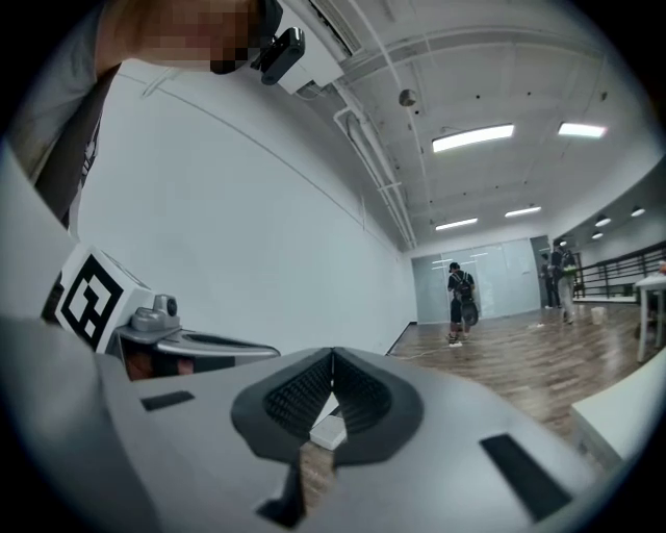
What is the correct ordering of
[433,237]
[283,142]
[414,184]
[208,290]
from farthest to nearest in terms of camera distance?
[433,237], [414,184], [283,142], [208,290]

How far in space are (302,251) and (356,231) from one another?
1.120 metres

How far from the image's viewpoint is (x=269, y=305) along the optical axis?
2.742ft

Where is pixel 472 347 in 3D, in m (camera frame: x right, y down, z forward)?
(2.363, 1.313, 2.015)

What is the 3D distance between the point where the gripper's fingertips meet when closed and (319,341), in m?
1.151

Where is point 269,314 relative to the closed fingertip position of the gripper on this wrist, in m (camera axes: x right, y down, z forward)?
(-0.360, 0.195, 0.718)

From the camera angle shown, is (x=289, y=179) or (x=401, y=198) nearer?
(x=289, y=179)

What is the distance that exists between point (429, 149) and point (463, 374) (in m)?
3.582

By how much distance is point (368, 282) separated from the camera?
6.995 ft

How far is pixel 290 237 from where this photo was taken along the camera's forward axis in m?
1.052

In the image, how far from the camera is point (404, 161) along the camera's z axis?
2635mm

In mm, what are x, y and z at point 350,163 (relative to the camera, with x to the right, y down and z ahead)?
(252, -1739, 2275)

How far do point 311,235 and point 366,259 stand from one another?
115.5cm

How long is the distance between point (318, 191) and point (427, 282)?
461.1 centimetres

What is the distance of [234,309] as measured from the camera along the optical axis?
667 mm

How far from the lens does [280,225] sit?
3.225 feet

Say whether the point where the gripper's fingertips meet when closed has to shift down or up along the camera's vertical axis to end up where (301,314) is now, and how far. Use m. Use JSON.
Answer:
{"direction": "down", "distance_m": 0.248}

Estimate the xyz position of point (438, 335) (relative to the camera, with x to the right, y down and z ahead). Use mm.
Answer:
(2395, 1506, 3097)

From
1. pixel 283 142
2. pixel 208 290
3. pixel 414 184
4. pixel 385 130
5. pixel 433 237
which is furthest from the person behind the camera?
pixel 433 237

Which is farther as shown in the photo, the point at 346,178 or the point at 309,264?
the point at 346,178

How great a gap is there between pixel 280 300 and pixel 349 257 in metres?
1.022

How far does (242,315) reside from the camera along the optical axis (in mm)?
697

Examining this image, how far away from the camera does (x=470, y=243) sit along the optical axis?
383.7cm

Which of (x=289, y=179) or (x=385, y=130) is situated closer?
(x=289, y=179)

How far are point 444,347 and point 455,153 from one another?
3667 mm

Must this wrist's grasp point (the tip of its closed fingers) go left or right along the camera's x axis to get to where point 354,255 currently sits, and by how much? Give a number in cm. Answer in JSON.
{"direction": "right", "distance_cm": 24.2}

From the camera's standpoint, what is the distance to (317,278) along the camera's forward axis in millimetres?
1236
